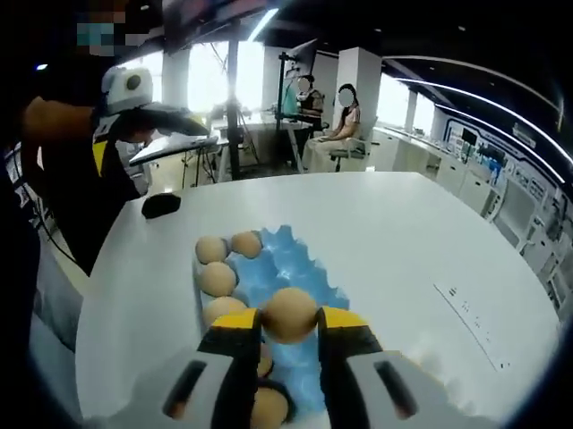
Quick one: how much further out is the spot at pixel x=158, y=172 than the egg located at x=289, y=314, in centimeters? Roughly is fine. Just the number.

230

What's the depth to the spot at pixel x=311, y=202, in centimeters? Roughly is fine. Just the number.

41

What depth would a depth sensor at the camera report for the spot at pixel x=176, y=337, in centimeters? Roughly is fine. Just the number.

15

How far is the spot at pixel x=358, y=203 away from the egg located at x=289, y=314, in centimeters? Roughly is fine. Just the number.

38

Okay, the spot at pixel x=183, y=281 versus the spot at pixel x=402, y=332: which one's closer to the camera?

spot at pixel x=402, y=332

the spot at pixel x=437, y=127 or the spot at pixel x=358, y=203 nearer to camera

spot at pixel x=358, y=203

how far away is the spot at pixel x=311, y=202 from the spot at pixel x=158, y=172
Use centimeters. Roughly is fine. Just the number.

296

